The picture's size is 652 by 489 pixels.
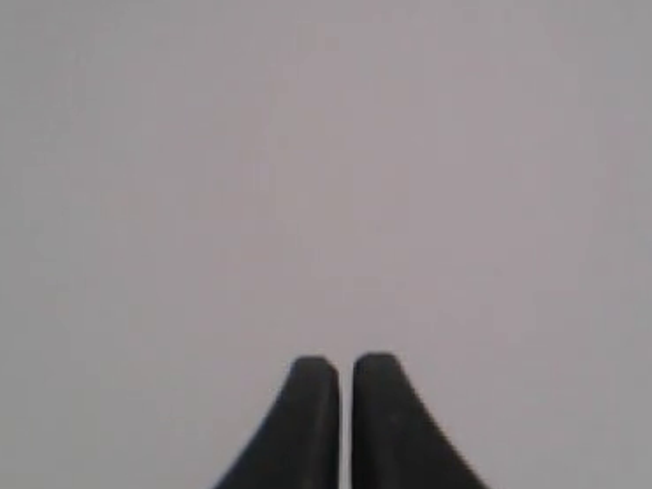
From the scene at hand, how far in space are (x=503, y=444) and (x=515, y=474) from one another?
0.048 ft

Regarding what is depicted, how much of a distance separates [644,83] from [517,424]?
0.18 meters

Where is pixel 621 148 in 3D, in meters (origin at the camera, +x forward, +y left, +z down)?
(0.426, -0.147, -0.048)

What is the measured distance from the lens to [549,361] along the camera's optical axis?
0.42 meters

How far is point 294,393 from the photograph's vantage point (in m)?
0.10

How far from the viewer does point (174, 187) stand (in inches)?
16.70

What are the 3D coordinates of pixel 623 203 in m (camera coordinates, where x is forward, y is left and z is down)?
(0.425, -0.147, -0.020)

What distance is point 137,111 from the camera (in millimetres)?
427

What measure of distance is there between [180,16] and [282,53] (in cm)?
5.4

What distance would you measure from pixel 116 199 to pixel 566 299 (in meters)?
0.22

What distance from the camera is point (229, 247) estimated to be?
42.2 centimetres

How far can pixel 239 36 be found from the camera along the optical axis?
42.7 centimetres

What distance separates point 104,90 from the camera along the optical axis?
0.43m

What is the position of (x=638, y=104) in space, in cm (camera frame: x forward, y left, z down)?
(42.7, -15.7, -7.0)

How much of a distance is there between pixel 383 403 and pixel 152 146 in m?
0.34

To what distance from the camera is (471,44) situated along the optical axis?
0.43 m

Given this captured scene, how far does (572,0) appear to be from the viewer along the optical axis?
1.409ft
